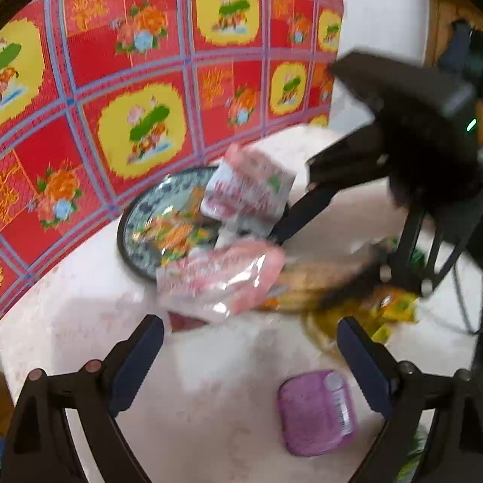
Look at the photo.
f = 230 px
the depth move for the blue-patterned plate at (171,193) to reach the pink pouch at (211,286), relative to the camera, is closer
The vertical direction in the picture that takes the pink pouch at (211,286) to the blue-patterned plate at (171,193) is up.
